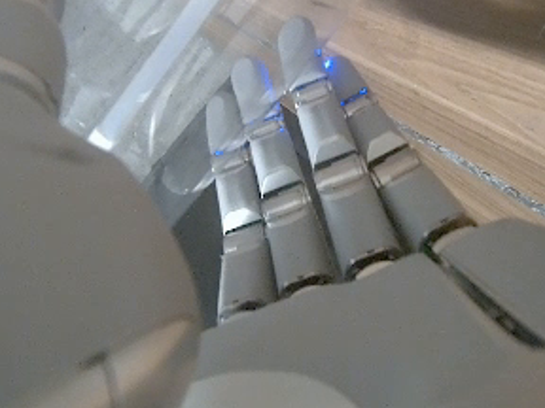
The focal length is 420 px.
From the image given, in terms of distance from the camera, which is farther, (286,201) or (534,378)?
(286,201)

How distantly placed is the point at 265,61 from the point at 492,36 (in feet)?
0.316

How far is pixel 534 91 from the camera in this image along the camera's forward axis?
17.1 centimetres

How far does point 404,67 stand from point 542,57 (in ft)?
0.342

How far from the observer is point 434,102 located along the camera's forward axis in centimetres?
25.6

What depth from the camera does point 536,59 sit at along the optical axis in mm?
153

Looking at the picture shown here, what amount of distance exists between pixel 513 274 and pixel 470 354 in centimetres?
1.6

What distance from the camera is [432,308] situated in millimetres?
65

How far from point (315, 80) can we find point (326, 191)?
41mm

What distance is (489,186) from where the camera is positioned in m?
0.302

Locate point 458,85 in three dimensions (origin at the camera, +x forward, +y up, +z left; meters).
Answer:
(0.217, 0.058, -0.099)

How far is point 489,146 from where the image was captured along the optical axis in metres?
0.248

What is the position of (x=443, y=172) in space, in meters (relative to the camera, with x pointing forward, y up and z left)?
(0.360, 0.025, -0.149)

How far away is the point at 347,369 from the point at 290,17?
4.02 inches

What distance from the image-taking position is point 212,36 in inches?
5.22

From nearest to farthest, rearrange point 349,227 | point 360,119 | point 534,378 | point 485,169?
point 534,378 → point 349,227 → point 360,119 → point 485,169

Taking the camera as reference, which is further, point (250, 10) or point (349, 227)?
point (250, 10)

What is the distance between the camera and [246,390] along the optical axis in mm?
63

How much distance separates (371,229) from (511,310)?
41 mm

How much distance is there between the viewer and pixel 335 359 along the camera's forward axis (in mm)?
64

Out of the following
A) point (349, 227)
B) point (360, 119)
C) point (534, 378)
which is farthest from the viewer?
point (360, 119)

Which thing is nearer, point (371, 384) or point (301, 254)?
point (371, 384)

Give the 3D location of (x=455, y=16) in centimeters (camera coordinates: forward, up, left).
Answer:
(17.1, 7.2, -7.6)
